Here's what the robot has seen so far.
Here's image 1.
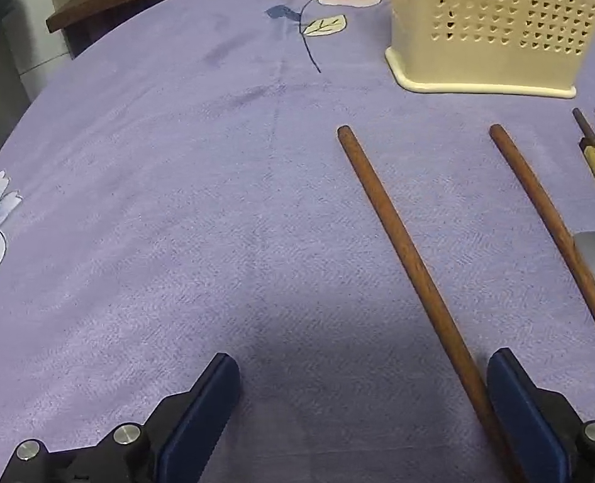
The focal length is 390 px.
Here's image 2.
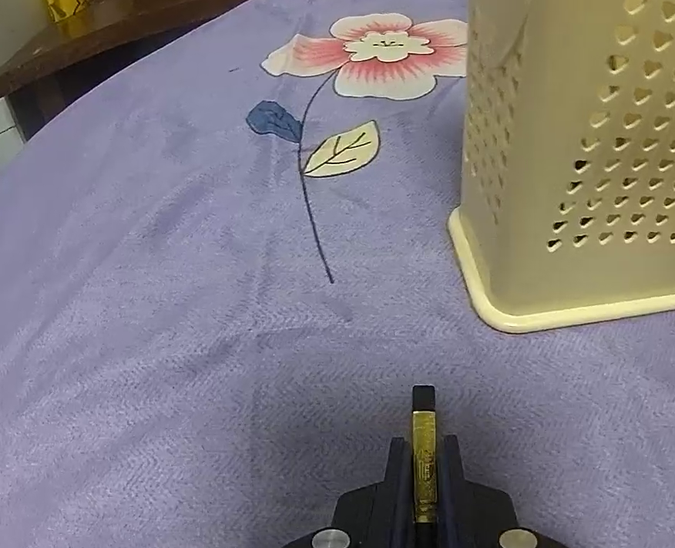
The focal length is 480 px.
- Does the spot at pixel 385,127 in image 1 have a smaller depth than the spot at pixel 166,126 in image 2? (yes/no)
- yes
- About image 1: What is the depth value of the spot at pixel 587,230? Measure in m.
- 0.139 metres
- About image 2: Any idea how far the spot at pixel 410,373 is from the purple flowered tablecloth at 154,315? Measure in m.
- 0.095 metres
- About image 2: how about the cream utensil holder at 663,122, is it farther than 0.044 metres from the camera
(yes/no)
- yes
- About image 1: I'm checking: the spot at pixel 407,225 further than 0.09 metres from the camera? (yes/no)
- yes
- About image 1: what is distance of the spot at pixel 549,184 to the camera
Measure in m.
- 0.158 metres
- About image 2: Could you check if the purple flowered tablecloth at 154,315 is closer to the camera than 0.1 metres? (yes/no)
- no
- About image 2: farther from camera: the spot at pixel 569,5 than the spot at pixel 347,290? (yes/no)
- no
